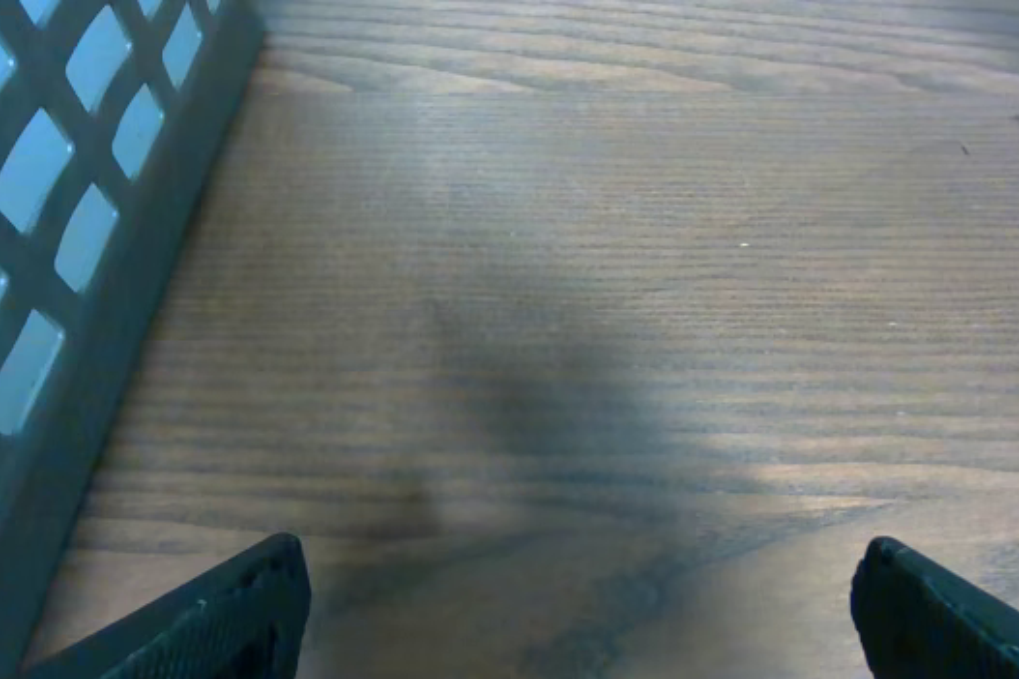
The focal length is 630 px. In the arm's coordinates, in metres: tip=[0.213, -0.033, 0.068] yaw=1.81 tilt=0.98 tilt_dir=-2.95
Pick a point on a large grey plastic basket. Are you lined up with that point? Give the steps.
Large grey plastic basket: at (97, 80)
Where the gripper would land, going straight down: (547, 628)
Gap right in the picture ≈ -0.113 m
Gap up in the picture ≈ 0.108 m
Picture right, in the arm's axes = (cos(yaw), sin(yaw)) = (cos(1.81), sin(1.81)) = (-0.237, 0.972)
Picture up, in the arm's axes = (-sin(yaw), cos(yaw)) = (-0.972, -0.237)
Move = gap right · picture right + gap up · picture up = -0.113 · (-0.237, 0.972) + 0.108 · (-0.972, -0.237) = (-0.078, -0.135) m
Target = tip + move = (0.213, -0.033) + (-0.078, -0.135) = (0.135, -0.168) m
Length of the move = √((-0.078)² + (-0.135)²) = 0.156 m
Lined up (within 0.02 m)? 0.156 ≥ 0.02, so no
